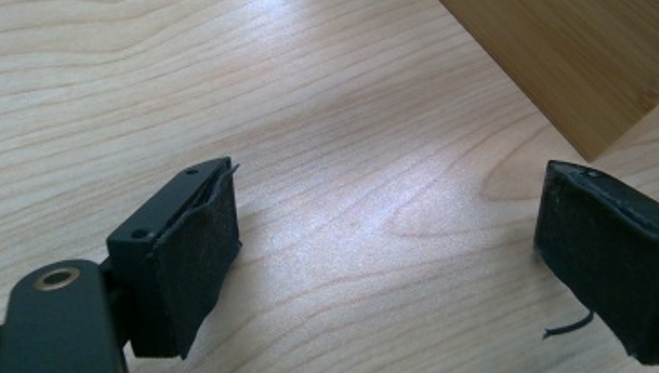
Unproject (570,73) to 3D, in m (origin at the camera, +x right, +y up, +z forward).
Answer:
(0.066, 0.031, 0.105)

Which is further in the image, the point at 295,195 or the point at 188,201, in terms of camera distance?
the point at 295,195

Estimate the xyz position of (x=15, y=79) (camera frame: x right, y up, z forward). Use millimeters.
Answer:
(-99, 34, 128)

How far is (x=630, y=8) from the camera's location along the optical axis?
83 millimetres

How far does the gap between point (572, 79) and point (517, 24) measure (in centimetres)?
2.4

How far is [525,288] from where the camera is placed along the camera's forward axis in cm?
9.8

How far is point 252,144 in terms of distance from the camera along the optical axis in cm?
11.7

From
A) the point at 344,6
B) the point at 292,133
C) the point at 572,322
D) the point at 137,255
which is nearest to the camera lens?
the point at 137,255

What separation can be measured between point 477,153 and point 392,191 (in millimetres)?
29

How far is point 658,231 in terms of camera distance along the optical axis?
0.059 meters

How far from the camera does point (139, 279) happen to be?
6.3 cm

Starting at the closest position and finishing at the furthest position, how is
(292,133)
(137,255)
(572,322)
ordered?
1. (137,255)
2. (572,322)
3. (292,133)

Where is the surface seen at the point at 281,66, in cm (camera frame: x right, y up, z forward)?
(-1.6, 3.9, 13.0)

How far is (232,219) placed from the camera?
0.293 feet

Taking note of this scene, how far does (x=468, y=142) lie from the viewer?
0.116 metres

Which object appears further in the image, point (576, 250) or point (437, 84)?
point (437, 84)

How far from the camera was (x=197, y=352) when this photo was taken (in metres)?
0.093

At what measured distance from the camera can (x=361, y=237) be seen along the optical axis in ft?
0.342

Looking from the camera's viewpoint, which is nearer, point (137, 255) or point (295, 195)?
point (137, 255)

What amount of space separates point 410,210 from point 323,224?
0.95 inches

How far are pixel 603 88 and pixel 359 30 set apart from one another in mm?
78

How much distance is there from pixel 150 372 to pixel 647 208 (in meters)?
0.104
